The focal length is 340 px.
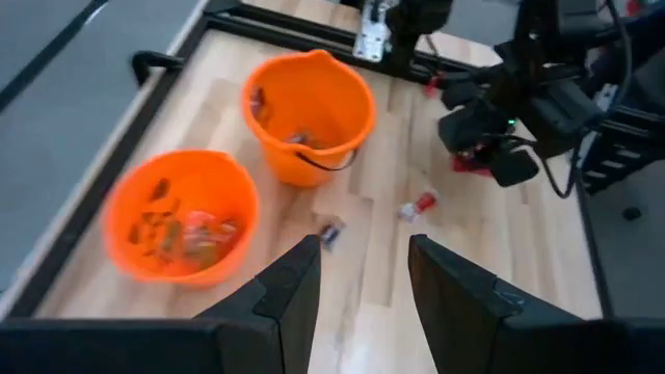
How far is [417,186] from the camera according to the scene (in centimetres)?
54.8

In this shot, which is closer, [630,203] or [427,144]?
[427,144]

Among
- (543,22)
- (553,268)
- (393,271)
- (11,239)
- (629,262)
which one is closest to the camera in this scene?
(543,22)

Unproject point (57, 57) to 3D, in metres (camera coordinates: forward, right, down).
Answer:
(1.621, -1.353, -0.647)

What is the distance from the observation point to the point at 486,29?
2.685 feet

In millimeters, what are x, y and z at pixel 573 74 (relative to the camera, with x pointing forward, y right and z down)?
(388, 277, -136)

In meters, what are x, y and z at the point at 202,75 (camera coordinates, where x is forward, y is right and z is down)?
(0.579, -0.231, -0.199)

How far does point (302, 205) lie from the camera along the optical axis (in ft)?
1.625

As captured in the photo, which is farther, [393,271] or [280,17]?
[280,17]

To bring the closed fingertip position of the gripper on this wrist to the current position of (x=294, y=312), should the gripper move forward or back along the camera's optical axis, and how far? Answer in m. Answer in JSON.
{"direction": "back", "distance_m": 0.041}

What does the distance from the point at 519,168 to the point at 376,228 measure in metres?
0.216

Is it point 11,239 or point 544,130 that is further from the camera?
point 11,239

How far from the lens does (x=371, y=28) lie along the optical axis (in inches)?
27.02

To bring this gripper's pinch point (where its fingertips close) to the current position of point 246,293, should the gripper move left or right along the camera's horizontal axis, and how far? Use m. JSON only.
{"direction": "left", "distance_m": 0.028}

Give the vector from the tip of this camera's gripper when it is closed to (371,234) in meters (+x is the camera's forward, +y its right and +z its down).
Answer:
(0.382, 0.042, 0.045)

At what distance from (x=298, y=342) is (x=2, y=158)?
1.844m

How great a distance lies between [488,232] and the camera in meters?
0.530

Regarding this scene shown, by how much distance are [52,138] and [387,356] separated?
1669 millimetres

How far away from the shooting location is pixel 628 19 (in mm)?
515

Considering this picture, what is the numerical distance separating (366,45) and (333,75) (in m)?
0.238

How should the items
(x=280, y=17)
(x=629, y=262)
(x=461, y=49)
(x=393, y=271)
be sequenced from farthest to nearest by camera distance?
(x=629, y=262) → (x=461, y=49) → (x=280, y=17) → (x=393, y=271)

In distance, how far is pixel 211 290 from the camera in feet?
1.372

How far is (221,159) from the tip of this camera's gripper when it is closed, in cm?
30.9

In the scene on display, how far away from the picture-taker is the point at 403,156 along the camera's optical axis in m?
0.574

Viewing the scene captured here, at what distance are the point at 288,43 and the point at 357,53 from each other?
0.135 meters

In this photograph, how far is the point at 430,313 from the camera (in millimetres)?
87

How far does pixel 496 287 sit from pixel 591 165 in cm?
89.1
